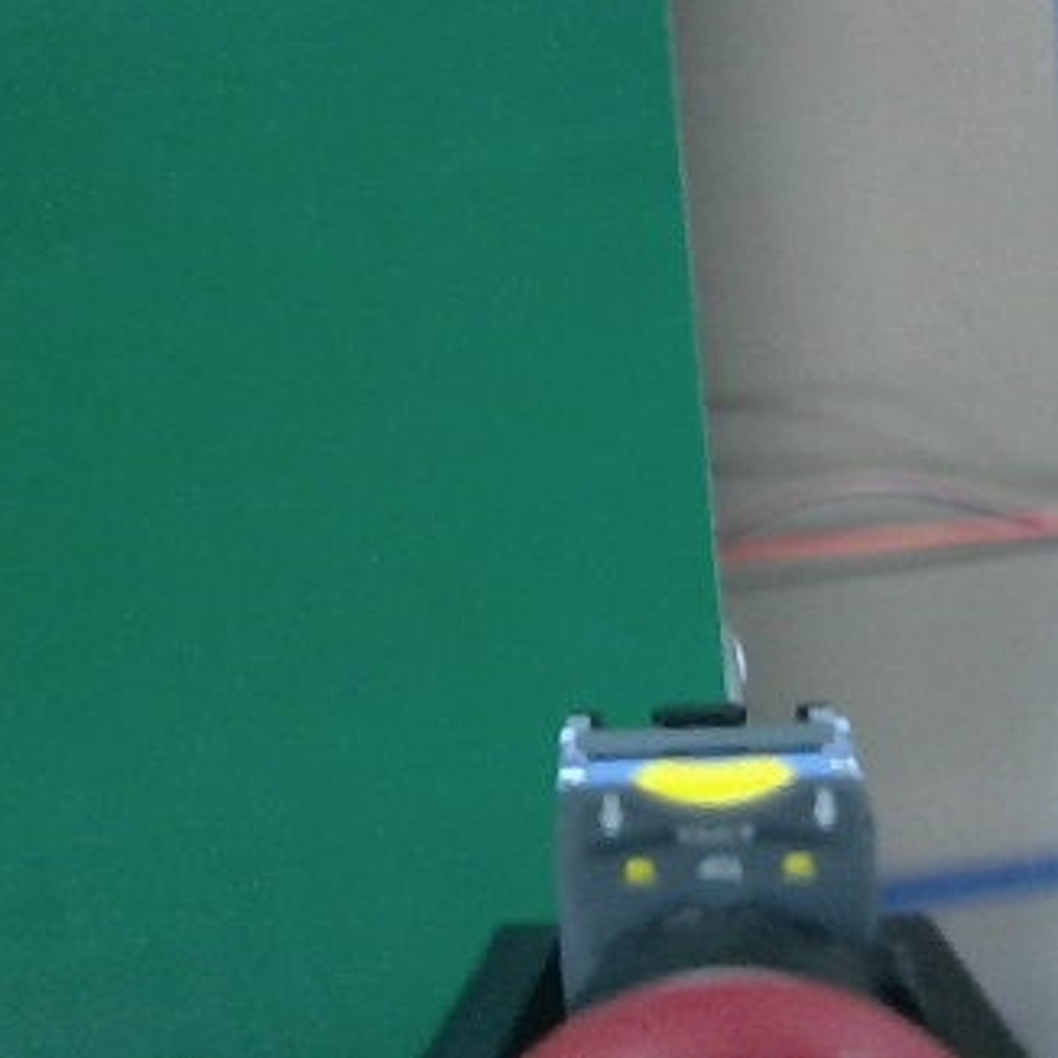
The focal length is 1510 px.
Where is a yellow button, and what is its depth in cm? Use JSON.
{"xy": [738, 780], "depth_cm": 15.0}
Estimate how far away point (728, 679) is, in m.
0.27
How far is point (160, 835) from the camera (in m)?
0.26
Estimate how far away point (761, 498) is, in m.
0.34
